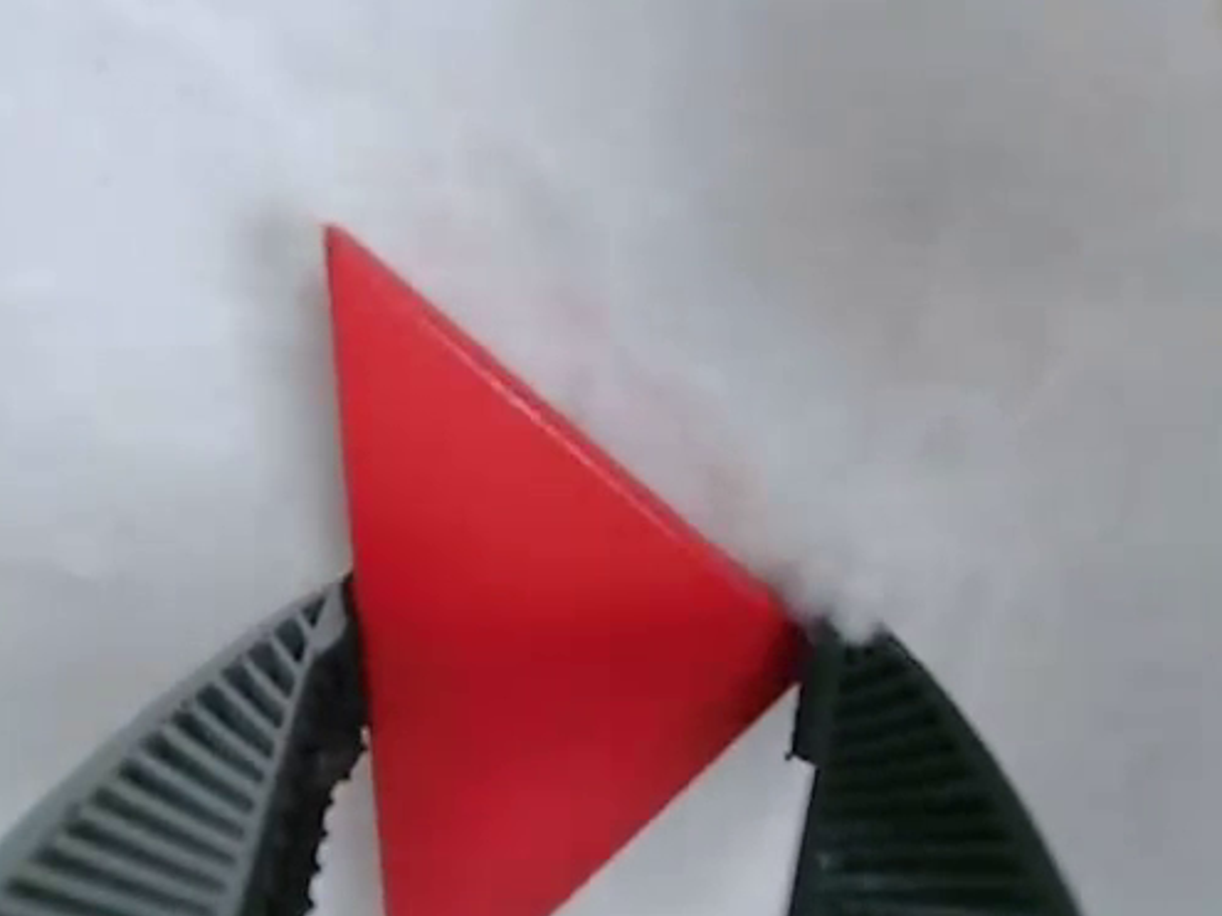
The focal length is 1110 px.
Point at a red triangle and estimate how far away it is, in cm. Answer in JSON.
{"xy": [569, 653], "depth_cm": 11.6}
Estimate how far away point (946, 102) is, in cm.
10.3
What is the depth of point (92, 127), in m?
0.108
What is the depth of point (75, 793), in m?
0.091
